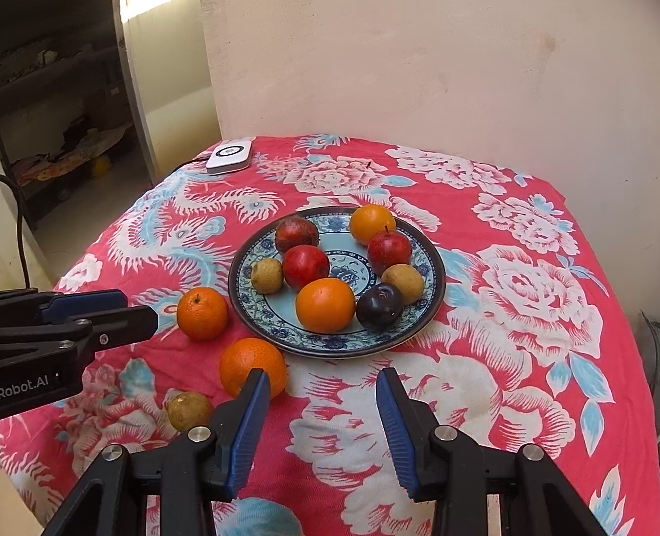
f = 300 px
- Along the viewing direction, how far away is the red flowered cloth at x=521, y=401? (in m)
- 0.138m
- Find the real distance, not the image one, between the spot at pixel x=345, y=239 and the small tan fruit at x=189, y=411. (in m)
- 0.174m
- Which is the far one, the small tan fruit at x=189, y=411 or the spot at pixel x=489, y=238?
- the spot at pixel x=489, y=238
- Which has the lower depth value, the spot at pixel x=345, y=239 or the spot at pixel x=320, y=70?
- the spot at pixel x=345, y=239
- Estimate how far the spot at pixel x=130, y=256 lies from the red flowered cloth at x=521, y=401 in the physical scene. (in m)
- 0.346m
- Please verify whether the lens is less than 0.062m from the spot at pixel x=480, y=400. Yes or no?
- no
